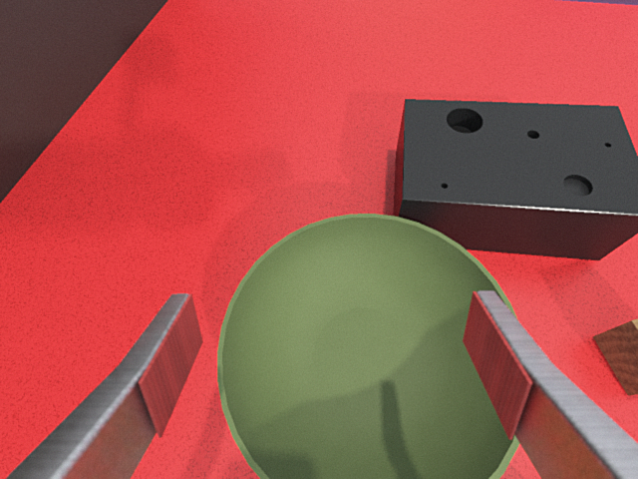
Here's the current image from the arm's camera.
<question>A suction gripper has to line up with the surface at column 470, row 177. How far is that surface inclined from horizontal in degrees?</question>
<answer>0 degrees</answer>
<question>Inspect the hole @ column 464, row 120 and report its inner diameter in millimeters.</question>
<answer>26 mm</answer>
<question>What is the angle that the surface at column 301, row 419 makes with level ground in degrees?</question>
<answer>31 degrees</answer>
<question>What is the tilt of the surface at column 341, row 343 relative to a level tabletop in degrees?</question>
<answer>0 degrees</answer>
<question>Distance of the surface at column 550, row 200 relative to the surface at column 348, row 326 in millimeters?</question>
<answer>152 mm</answer>
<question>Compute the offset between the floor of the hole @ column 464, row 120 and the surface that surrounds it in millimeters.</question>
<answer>17 mm</answer>
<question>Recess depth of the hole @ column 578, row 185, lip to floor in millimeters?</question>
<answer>4 mm</answer>
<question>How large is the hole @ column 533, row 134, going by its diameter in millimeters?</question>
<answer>8 mm</answer>
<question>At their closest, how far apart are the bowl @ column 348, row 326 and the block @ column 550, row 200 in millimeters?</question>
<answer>7 mm</answer>
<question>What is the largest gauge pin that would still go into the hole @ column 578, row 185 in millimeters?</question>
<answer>17 mm</answer>
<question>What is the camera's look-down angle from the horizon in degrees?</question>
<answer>61 degrees</answer>
